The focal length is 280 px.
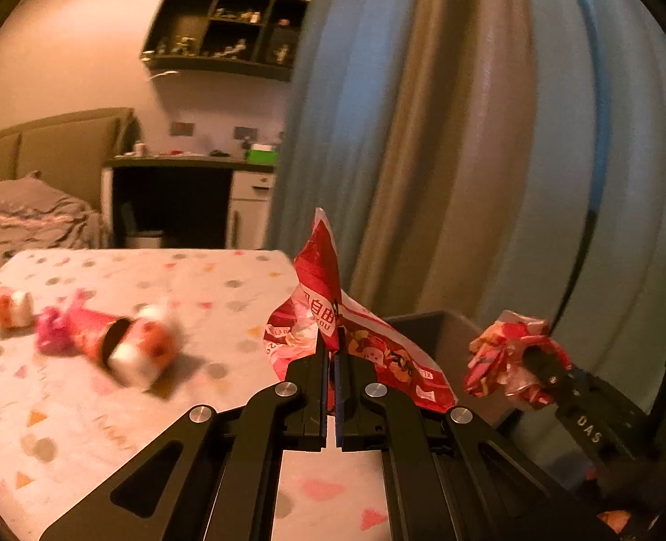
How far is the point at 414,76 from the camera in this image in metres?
0.430

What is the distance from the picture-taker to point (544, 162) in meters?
0.307

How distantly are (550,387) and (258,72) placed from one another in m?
1.952

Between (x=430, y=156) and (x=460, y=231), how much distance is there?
151 millimetres

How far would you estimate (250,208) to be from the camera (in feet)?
4.446

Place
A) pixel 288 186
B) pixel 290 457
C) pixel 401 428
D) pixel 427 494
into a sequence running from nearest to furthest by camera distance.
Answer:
pixel 427 494 < pixel 401 428 < pixel 290 457 < pixel 288 186

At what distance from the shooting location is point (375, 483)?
0.198m

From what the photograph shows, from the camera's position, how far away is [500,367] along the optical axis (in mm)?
155

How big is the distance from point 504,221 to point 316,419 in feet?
1.492

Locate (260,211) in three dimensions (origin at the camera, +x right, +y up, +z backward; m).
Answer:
(-0.380, 0.310, -1.378)

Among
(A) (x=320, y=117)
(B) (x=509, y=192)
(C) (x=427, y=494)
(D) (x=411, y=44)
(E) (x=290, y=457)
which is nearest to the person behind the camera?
(C) (x=427, y=494)

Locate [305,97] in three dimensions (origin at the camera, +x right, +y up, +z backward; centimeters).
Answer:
(-11.6, 72.7, -98.0)

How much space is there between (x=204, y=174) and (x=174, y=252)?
0.925 m

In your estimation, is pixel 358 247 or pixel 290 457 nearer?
pixel 290 457

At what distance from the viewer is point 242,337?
362mm

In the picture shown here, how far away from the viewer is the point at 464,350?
0.448 meters

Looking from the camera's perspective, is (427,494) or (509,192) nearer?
(427,494)

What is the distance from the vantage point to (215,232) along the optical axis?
140.0cm

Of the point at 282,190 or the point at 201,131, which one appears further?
the point at 201,131

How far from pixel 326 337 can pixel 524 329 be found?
0.495ft

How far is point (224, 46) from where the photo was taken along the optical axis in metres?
1.154

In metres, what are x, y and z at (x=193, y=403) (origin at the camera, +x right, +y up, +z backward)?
(-0.147, -0.142, -0.238)

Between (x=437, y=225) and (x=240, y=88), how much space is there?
1730 mm
